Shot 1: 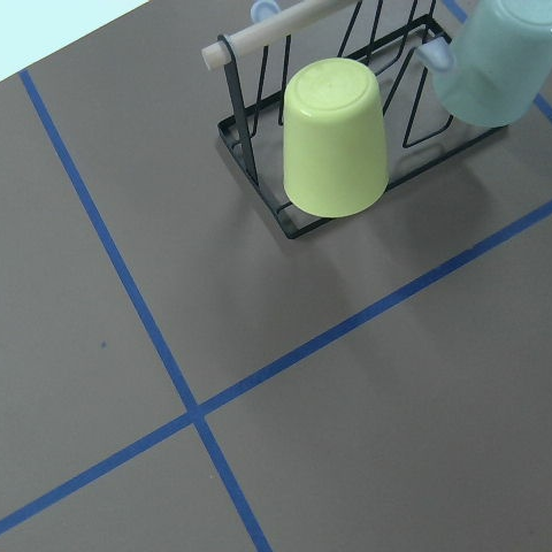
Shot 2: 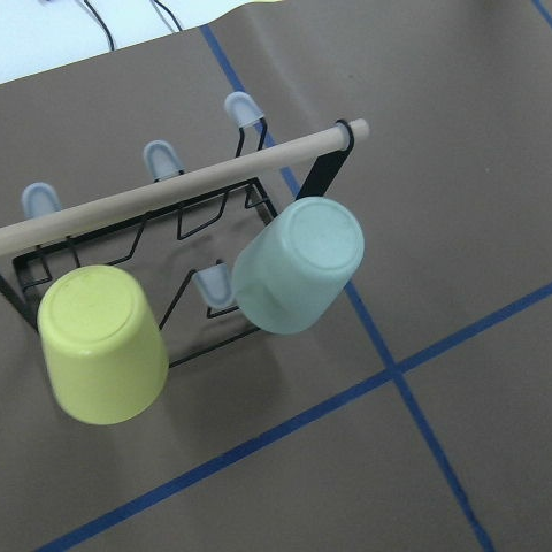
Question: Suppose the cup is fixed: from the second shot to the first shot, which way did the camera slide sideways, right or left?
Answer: left

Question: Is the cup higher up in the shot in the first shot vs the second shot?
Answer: yes

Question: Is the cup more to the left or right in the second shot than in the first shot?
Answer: left

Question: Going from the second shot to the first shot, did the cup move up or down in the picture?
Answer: up

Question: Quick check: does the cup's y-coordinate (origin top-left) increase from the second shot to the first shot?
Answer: no

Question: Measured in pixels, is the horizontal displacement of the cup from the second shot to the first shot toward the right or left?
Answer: right

